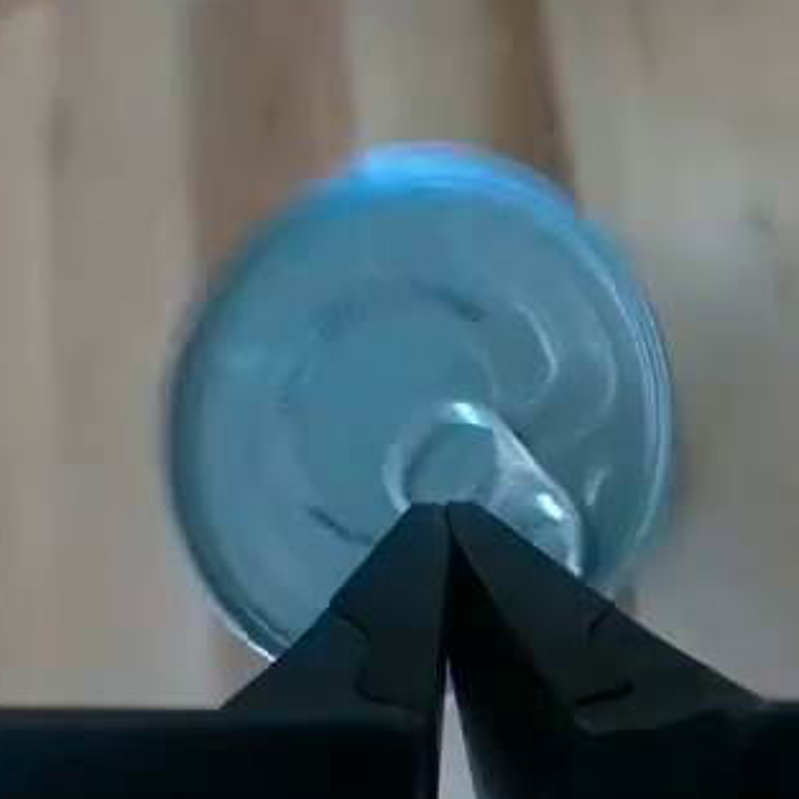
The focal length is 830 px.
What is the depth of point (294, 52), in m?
0.188
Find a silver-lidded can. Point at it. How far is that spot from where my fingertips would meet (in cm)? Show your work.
Where the fingertips would meet: pixel (451, 545), depth: about 11.0 cm
Silver-lidded can: pixel (425, 353), depth: about 13.8 cm
Forward = object depth - fingertip depth = 13.8 - 11.0 = 2.8 cm
Right of the fingertips: about -0.2 cm
Down from the fingertips: about -2.7 cm
Distance = sqrt(forward^2 + right^2 + down^2) = sqrt(2.8^2 + (-0.2)^2 + (-2.7)^2) = 3.9 cm
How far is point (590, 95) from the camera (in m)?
0.159
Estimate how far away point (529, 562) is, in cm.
8.6
